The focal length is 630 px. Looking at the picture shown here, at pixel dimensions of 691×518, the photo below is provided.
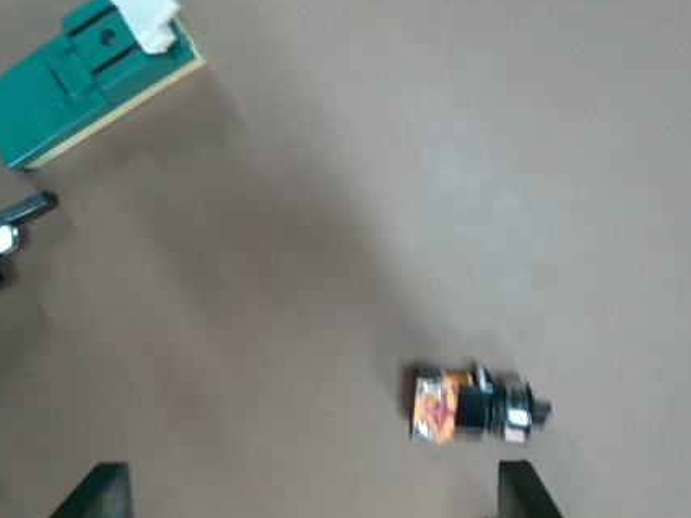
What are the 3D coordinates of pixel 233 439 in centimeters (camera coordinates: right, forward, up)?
(-6.8, 38.1, -10.9)

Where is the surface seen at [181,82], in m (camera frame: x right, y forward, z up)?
(-0.093, 0.355, 0.100)

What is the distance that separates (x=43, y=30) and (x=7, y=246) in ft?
0.407

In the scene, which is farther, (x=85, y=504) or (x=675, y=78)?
(x=675, y=78)

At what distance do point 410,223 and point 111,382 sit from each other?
203 millimetres

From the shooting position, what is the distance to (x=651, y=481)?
0.373 metres

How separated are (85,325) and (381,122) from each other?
212 mm

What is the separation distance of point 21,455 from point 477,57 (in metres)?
0.361

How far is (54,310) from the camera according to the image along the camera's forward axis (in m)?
0.376

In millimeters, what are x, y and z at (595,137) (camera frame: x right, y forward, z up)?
(141, 350, 69)

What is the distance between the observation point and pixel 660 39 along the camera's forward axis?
1.121 feet

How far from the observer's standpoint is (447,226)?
359mm

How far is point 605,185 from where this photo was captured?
0.353 m

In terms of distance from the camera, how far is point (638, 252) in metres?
0.357

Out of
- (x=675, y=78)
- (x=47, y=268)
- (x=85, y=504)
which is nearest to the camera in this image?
(x=85, y=504)

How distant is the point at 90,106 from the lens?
0.332 meters

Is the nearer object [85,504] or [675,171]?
[85,504]

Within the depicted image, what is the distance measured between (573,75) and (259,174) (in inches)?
7.25

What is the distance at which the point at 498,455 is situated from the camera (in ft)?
1.230

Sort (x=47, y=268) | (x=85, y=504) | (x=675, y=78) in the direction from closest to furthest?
(x=85, y=504) → (x=675, y=78) → (x=47, y=268)

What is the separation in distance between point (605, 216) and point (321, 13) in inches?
7.75

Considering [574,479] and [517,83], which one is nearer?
[517,83]

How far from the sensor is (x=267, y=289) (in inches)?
14.52
